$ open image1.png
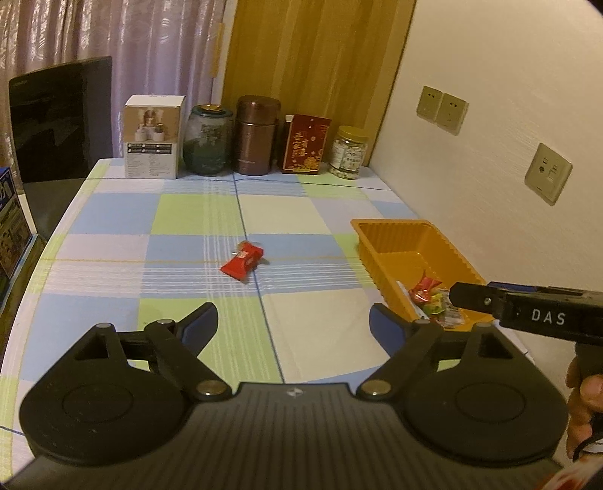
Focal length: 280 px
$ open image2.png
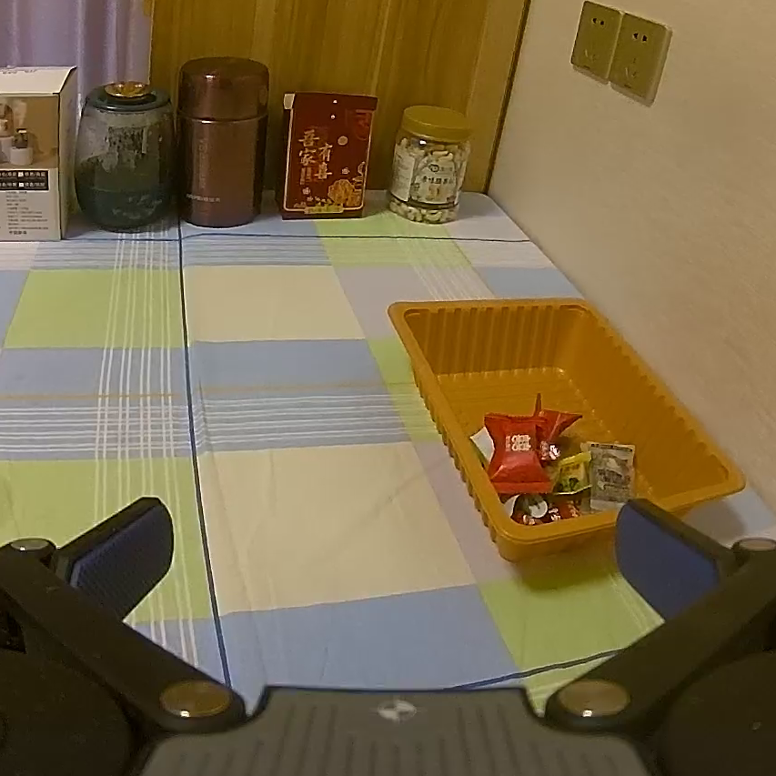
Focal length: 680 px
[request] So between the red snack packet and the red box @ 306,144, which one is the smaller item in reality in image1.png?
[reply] red snack packet
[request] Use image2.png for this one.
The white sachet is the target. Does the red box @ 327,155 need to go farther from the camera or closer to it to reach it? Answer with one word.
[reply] closer
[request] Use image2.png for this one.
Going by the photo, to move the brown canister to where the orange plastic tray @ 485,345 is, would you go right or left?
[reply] right
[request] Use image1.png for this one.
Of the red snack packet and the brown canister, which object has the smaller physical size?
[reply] red snack packet
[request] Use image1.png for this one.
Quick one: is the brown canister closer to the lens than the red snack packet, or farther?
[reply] farther
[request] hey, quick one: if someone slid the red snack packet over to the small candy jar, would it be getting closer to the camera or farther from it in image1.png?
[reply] farther
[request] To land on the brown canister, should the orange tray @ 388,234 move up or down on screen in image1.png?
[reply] up
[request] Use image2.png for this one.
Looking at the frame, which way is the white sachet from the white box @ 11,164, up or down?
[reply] down
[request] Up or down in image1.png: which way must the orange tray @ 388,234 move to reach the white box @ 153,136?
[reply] up
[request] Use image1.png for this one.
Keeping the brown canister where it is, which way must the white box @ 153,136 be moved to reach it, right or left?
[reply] right
